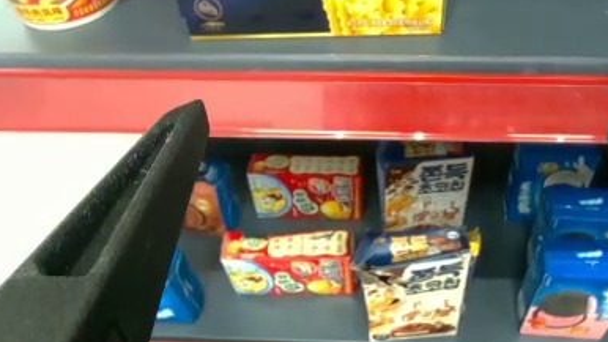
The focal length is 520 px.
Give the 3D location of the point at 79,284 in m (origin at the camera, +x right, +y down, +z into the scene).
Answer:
(-0.033, 0.017, 0.082)

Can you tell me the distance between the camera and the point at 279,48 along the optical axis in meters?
0.32

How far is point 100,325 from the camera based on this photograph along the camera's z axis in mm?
81

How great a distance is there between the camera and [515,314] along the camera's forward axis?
23.61 inches

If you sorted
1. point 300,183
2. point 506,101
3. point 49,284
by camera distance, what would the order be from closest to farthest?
1. point 49,284
2. point 506,101
3. point 300,183

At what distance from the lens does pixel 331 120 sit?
318 millimetres

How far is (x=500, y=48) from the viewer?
29.9cm

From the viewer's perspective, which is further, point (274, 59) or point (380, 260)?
point (380, 260)

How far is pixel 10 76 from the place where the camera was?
1.155 feet

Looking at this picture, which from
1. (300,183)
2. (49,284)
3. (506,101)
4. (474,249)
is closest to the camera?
(49,284)

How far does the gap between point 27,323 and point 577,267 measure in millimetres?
522

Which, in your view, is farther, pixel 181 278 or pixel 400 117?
pixel 181 278

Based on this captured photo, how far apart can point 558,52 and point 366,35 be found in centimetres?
11.7

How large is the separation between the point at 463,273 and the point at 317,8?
316 mm

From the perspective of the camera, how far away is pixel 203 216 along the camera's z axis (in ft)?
2.33

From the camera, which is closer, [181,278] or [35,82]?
[35,82]

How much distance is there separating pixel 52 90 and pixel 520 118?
29.6cm

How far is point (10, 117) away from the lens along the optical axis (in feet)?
1.22

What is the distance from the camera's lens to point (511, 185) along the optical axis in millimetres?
650

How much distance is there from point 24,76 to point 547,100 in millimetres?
327

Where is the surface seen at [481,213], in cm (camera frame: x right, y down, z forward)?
(24.1, 6.0, 68.5)

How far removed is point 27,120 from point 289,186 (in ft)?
1.18

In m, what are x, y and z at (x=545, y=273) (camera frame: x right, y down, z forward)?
(0.242, 0.104, 0.496)
